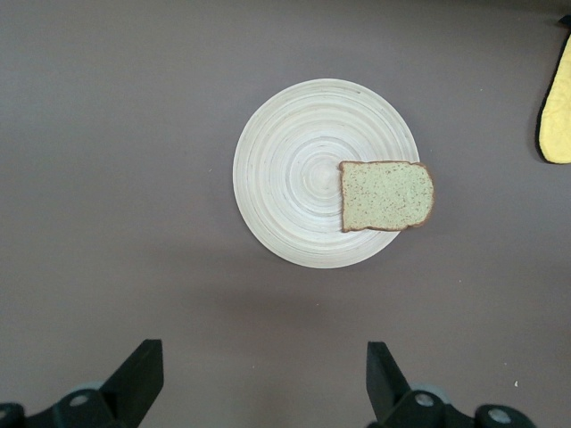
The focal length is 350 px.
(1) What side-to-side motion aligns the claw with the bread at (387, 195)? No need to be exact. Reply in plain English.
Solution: The off-center distance of the bread at (387, 195) from the gripper centerline is 6 inches to the right.
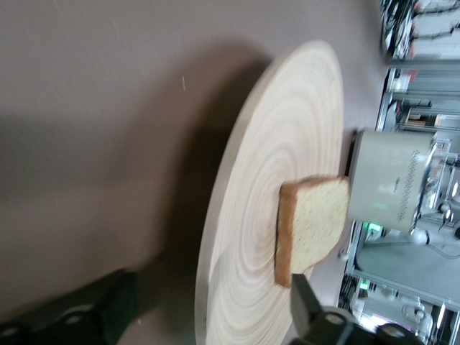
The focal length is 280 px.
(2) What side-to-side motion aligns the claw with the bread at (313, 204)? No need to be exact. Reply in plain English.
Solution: The off-center distance of the bread at (313, 204) from the gripper centerline is 4 inches to the right.
